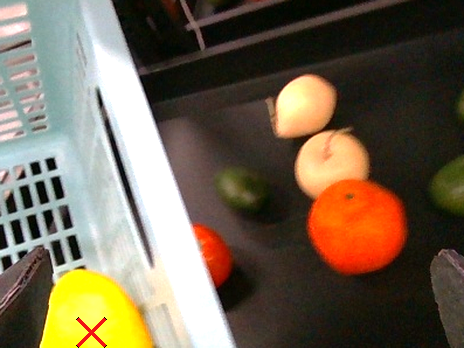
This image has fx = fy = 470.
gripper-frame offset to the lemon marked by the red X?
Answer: 2.9 inches left / 6.3 inches down / 4.6 inches forward.
